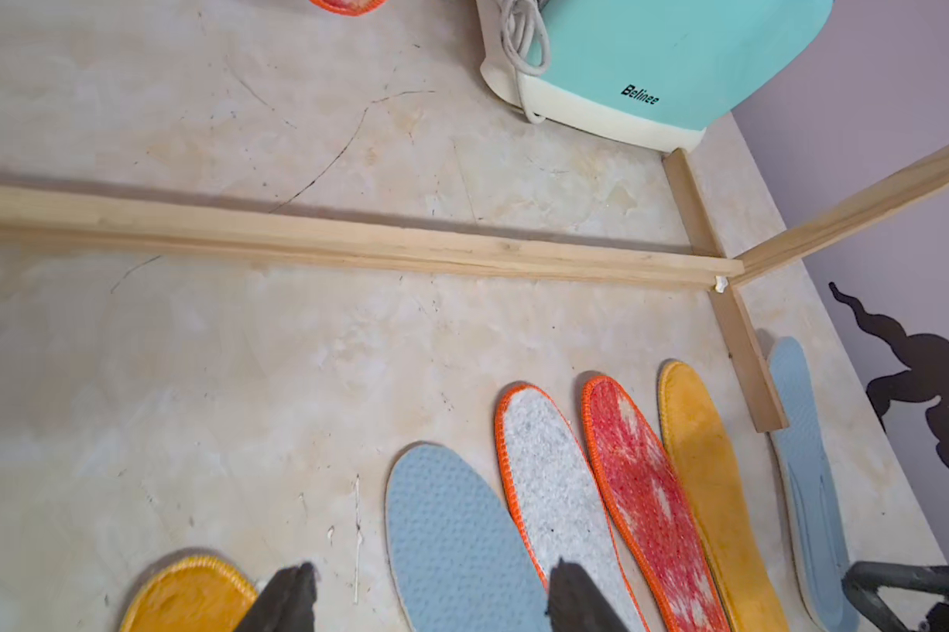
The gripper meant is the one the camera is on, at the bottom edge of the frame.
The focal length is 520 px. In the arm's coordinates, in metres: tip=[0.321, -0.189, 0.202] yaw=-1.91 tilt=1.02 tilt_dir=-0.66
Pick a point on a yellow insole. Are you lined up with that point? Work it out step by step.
Yellow insole: at (187, 609)
Where the gripper would land if lowered vertically: (245, 590)
Gap right in the image ≈ -0.024 m
Gap up in the image ≈ -0.006 m
Image right, in the arm's axes = (cos(yaw), sin(yaw)) = (cos(-1.91), sin(-1.91)) = (-0.333, -0.943)
Image up, in the arm's axes = (-sin(yaw), cos(yaw)) = (0.943, -0.333)
Move = gap right * image right + gap up * image up = -0.024 * (-0.333, -0.943) + (-0.006) * (0.943, -0.333) = (0.002, 0.025) m
New position = tip + move = (0.321, -0.189) + (0.002, 0.025) = (0.323, -0.164) m
Length of the move = sqrt(0.002^2 + 0.025^2) = 0.025 m
Lined up (within 0.02 m)? 0.025 >= 0.02, so no
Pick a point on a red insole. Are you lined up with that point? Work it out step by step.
Red insole: at (642, 490)
Where the gripper would land if lowered vertically: (245, 590)
Gap right in the image ≈ 0.269 m
Gap up in the image ≈ 0.059 m
Image right, in the arm's axes = (cos(yaw), sin(yaw)) = (cos(-1.91), sin(-1.91)) = (-0.333, -0.943)
Image up, in the arm's axes = (-sin(yaw), cos(yaw)) = (0.943, -0.333)
Move = gap right * image right + gap up * image up = 0.269 * (-0.333, -0.943) + 0.059 * (0.943, -0.333) = (-0.034, -0.273) m
New position = tip + move = (0.321, -0.189) + (-0.034, -0.273) = (0.287, -0.462) m
Length of the move = sqrt((-0.034)^2 + (-0.273)^2) = 0.275 m
Lined up (within 0.02 m)? 0.275 >= 0.02, so no
